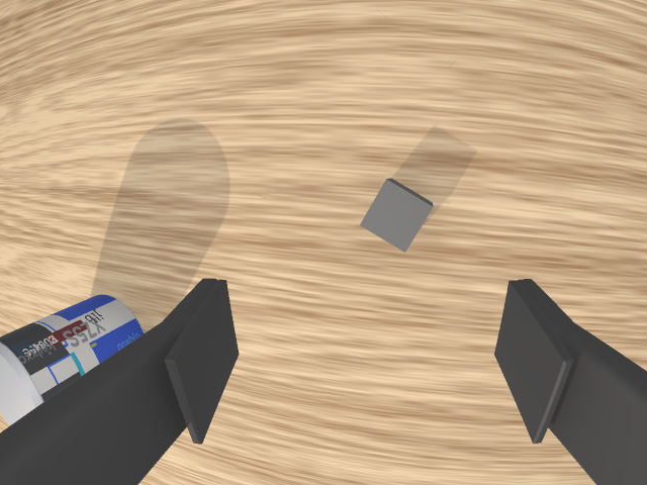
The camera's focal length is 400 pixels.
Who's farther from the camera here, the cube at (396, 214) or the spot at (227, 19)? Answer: The spot at (227, 19).
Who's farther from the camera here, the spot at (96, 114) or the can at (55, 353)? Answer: The spot at (96, 114).
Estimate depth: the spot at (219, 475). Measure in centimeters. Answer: About 28.3 centimeters.
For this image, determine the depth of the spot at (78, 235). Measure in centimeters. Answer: About 27.4 centimeters.
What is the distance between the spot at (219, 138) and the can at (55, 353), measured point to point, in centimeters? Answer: About 16.4 centimeters.
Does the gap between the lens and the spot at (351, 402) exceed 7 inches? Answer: Yep.
